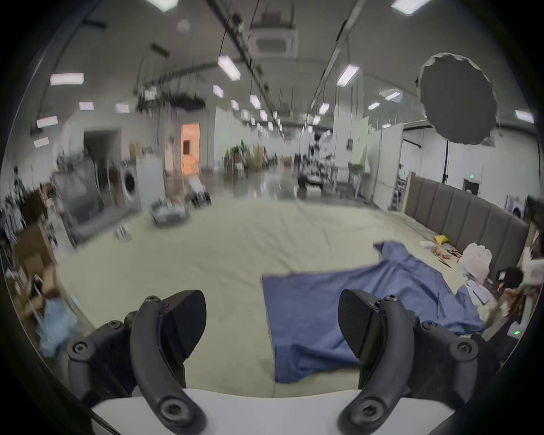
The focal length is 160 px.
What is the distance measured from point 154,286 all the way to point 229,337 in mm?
259

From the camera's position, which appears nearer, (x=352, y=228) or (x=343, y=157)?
(x=352, y=228)

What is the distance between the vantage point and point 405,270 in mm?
434

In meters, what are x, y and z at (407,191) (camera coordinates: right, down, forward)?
(1.165, -0.227, 1.050)

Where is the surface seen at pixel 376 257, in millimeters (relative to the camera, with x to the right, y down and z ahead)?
(410, 154, 534)

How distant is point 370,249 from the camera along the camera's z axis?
590 mm

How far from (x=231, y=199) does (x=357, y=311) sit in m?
1.159

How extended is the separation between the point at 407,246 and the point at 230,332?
0.827 m

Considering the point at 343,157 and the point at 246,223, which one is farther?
the point at 343,157

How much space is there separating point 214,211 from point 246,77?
6.904 meters

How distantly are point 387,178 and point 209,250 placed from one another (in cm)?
330.6

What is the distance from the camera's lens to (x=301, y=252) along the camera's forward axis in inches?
21.91

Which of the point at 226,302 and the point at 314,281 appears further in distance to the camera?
the point at 314,281

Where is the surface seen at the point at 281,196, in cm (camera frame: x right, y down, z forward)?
(20.0, -46.2, 346.5)

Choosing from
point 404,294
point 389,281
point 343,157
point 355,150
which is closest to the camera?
point 404,294

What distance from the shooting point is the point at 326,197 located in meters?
3.645

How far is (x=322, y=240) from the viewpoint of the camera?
64.8cm

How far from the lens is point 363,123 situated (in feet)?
10.812

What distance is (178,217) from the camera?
701mm

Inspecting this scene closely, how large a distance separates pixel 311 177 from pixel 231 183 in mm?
2253

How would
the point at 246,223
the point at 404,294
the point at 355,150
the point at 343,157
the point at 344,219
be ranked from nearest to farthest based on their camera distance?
1. the point at 404,294
2. the point at 246,223
3. the point at 344,219
4. the point at 355,150
5. the point at 343,157

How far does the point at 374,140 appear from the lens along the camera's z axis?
10.237ft

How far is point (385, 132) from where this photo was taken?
2.506 meters
